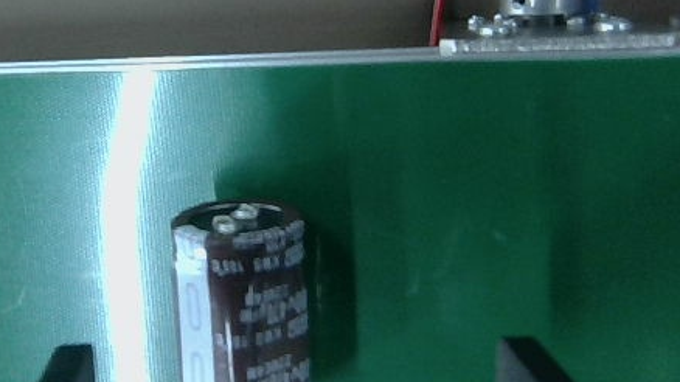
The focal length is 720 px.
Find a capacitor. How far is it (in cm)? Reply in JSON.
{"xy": [239, 250], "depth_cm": 15.2}
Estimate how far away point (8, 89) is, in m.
0.19
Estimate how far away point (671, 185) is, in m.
0.15
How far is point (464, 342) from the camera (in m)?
0.17
